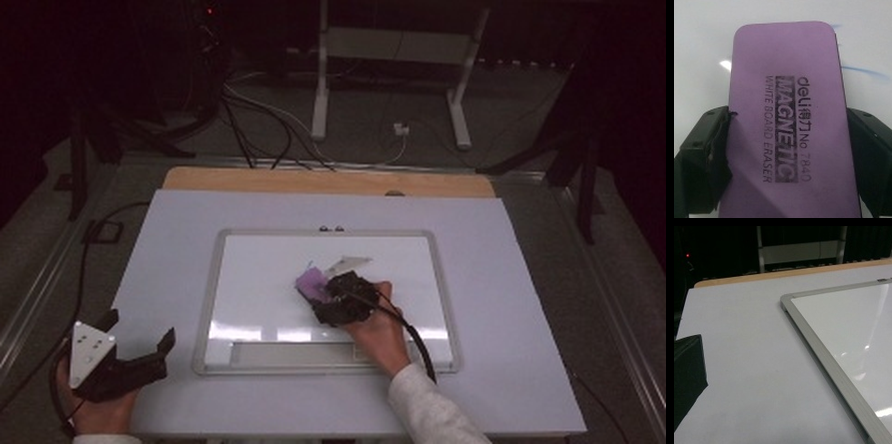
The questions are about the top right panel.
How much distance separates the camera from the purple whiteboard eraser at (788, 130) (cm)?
8.5 centimetres.
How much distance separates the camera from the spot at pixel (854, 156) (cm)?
8.4 centimetres.
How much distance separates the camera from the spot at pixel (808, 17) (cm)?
16.2 centimetres.
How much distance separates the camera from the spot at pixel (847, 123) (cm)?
8.7 centimetres.
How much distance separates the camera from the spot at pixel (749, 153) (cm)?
8.2 centimetres.
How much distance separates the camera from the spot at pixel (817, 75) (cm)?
9.3 centimetres.
